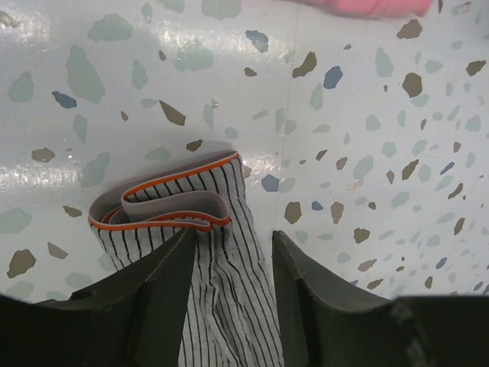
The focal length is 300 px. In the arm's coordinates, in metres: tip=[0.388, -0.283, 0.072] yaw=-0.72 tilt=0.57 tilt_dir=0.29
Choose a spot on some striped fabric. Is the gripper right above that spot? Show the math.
Striped fabric: at (229, 290)
Going straight down, the gripper lands at: (223, 219)
Offset right in the picture ≈ 0.008 m
Offset up in the picture ≈ -0.066 m
Picture right, in the arm's axes = (cos(yaw), sin(yaw)) = (cos(-0.72), sin(-0.72)) = (0.752, -0.659)
Picture up, in the arm's axes = (-sin(yaw), cos(yaw)) = (0.659, 0.752)
Move = offset right × picture right + offset up × picture up = 0.008 × (0.752, -0.659) + (-0.066) × (0.659, 0.752) = (-0.037, -0.055) m
Target = tip + move = (0.388, -0.283) + (-0.037, -0.055) = (0.351, -0.338) m
Distance to move = √((-0.037)² + (-0.055)²) = 0.066 m
Lined up (within 0.02 m)? 0.066 ≥ 0.02, so no
